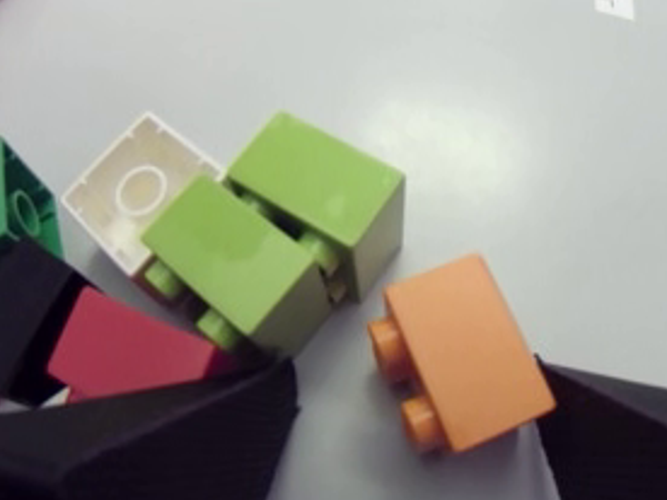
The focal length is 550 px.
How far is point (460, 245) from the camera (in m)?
0.134
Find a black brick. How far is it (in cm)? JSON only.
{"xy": [25, 298], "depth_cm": 9.0}
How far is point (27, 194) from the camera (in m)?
0.125
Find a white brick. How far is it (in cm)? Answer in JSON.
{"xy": [134, 165], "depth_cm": 11.6}
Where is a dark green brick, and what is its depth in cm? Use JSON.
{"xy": [1, 201], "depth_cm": 10.0}
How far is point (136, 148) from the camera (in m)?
0.118
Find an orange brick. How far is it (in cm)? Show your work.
Position in the image: (467, 344)
Edges: (417, 276), (490, 439)
Apparent span = √((490 - 417)² + (439 - 276)²) = 179 px
True span ≈ 3.2 cm
Depth = focal length × true span / apparent span = 550 × 3.2 / 179 = 9.8 cm
